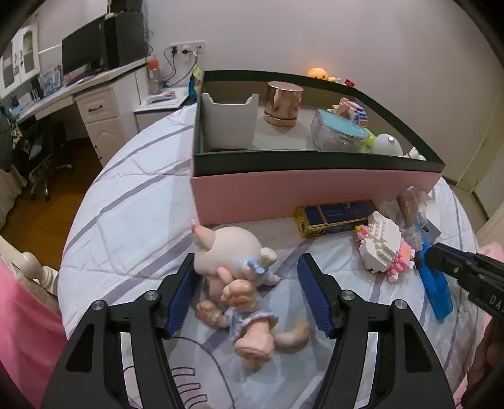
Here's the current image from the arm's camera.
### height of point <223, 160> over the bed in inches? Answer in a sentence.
It's 2.0 inches up.

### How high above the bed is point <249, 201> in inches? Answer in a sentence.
It's 0.8 inches up.

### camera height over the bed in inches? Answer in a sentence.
It's 4.5 inches up.

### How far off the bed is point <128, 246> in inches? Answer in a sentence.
It's 0.0 inches up.

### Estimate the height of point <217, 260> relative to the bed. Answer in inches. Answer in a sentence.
Its height is 1.1 inches.

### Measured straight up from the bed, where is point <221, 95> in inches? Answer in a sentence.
Its height is 0.7 inches.

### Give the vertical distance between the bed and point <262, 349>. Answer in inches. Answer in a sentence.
It's 1.1 inches up.

